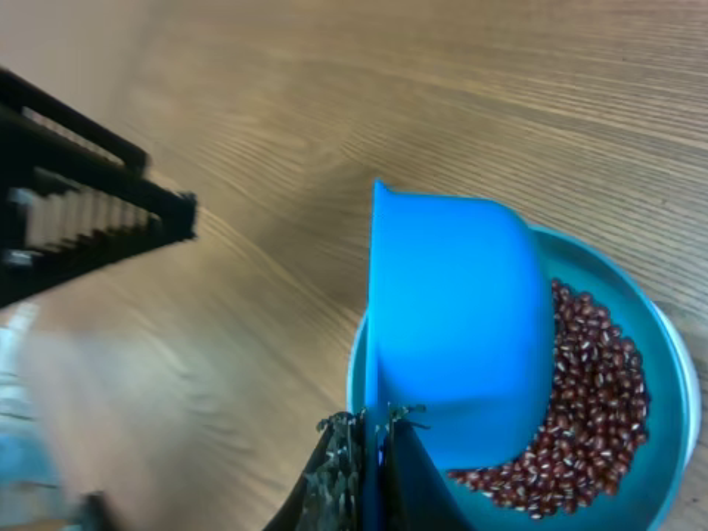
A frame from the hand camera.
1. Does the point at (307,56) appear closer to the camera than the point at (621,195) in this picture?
No
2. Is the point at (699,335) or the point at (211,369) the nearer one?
point at (699,335)
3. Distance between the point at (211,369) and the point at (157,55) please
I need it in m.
0.531
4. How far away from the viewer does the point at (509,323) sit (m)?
0.113
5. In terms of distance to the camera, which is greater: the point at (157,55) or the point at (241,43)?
point at (157,55)
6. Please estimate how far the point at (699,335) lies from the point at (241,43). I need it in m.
0.596
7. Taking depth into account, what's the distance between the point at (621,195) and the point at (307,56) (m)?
0.373
